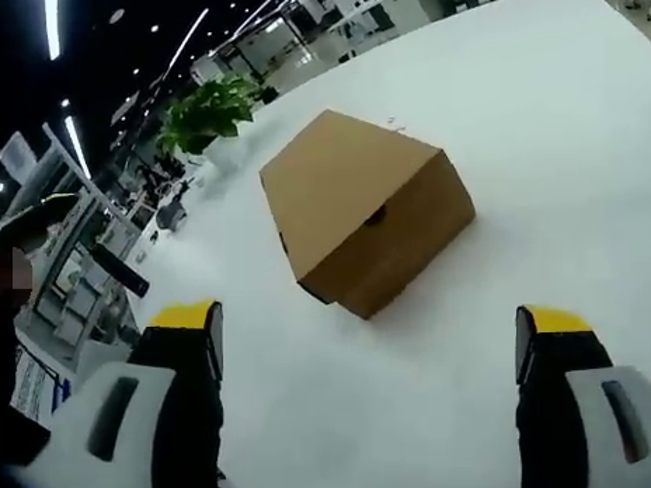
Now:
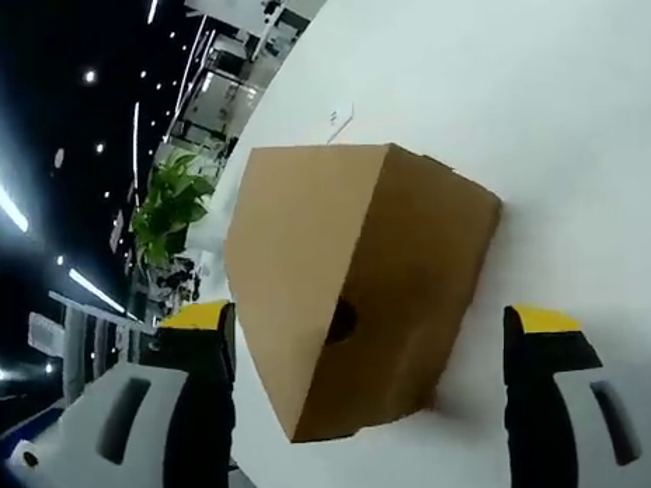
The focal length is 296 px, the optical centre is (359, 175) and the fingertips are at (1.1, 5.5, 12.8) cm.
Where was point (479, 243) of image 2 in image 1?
[454, 228]
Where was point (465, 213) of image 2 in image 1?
[455, 206]
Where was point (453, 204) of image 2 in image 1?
[452, 197]
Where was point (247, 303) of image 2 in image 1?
[282, 203]
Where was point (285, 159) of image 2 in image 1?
[354, 127]
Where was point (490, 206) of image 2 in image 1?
[469, 212]
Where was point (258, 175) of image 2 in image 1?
[325, 129]
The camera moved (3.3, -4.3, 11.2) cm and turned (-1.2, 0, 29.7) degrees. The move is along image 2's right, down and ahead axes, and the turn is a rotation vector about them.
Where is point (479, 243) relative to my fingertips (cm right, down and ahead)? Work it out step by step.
Match in image 1: (454, 228)
Lens distortion: too large to triangulate
Depth ≈ 15.0 cm
Right of the camera ≈ 6.6 cm
Down from the camera ≈ 3.7 cm
Offset = (right, down, depth) - fingertips = (6.6, 3.7, 15.0) - (1.1, 5.5, 12.8) = (5.5, -1.8, 2.2) cm
Would closing now pinch that exact spot? no
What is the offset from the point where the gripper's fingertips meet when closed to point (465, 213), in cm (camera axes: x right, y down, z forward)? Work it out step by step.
Match in image 1: (455, 206)
Lens distortion: small
Corrected for the turn = (455, 206) rotated by (1.2, 0, -29.7) degrees = (456, 148)
Disparity in y = 148 - 213 = -65 px
Pixels from centre = 148 - 175 = -27 px
Depth = (focal length · move down - pixels from centre · move ahead) / disparity = (296 · (-4.3) - (-27) · 11.2) / (-65) = (-1272.8 - (-302.4)) / (-65) = -970.4 / (-65) = 14.9 cm
Right of the camera ≈ 5.6 cm
Down from the camera ≈ 2.0 cm
Offset = (right, down, depth) - fingertips = (5.6, 2.0, 14.9) - (1.1, 5.5, 12.8) = (4.5, -3.5, 2.1) cm
Would closing now pinch that exact spot? no
